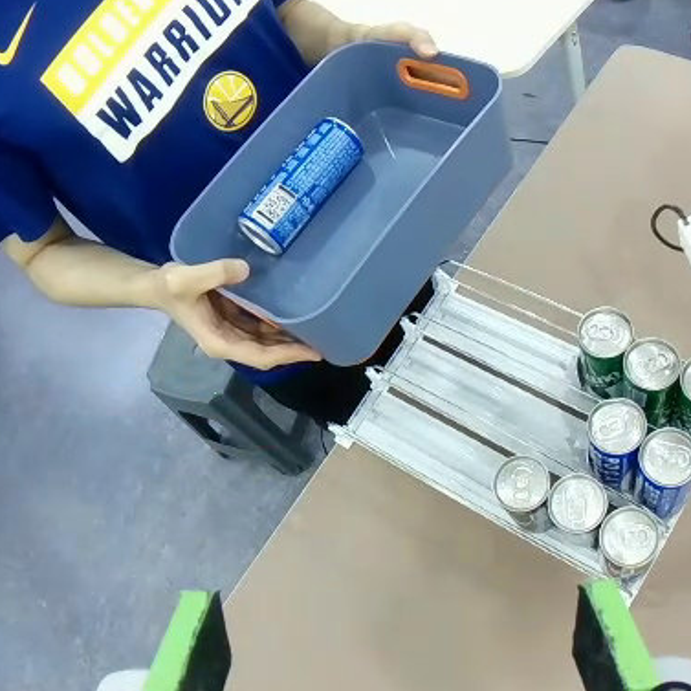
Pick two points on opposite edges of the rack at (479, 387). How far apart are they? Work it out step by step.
Actual span ≈ 25.8 cm
Edges: (468, 506), (572, 309)
Span in pixels = √((572 − 468)² + (506 − 309)²) = 223 px
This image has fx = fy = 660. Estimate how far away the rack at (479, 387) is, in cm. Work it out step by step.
Distance from the camera = focal length × actual span / span in pixels = 660 × 25.8 / 223 = 76.4 cm
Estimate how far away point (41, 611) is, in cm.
183.9
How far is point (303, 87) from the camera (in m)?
0.562
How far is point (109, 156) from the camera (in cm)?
56.1
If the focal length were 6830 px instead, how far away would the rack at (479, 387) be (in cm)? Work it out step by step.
Distance from the camera = focal length × actual span / span in pixels = 6830 × 25.8 / 223 = 790.2 cm
